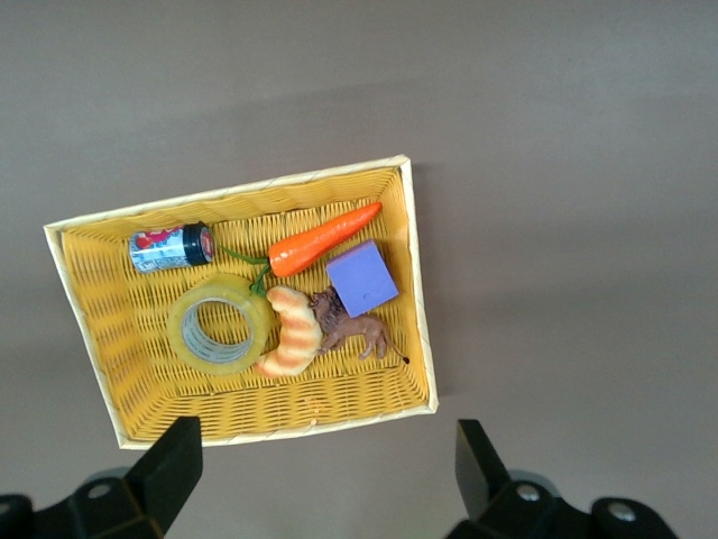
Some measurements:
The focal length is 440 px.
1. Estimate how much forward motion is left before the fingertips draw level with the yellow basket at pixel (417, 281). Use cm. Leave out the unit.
30
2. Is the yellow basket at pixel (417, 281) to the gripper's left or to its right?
right
